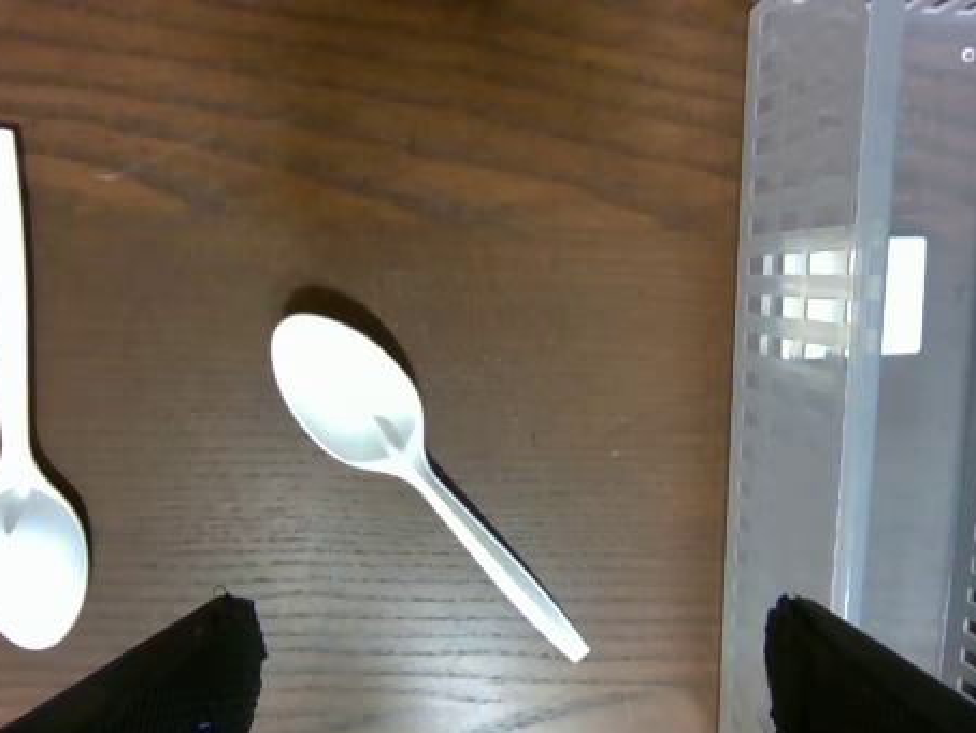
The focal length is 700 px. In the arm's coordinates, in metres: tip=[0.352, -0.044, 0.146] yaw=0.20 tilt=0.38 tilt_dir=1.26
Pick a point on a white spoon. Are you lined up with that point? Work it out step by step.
White spoon: pixel (351, 394)
Where the gripper would land: (419, 434)
Gap right in the image ~ -0.023 m
Gap up in the image ~ 0.014 m
Image right, in the arm's axes = (cos(yaw), sin(yaw)) = (cos(0.20), sin(0.20)) = (0.980, 0.199)
Image up, in the arm's axes = (-sin(yaw), cos(yaw)) = (-0.199, 0.980)
Move = gap right * image right + gap up * image up = -0.023 * (0.980, 0.199) + 0.014 * (-0.199, 0.980) = (-0.025, 0.009) m
Target = tip + move = (0.352, -0.044) + (-0.025, 0.009) = (0.327, -0.035) m
Length of the move = sqrt((-0.025)**2 + 0.009**2) = 0.027 m
Lined up (within 0.02 m)? 0.027 >= 0.02, so no
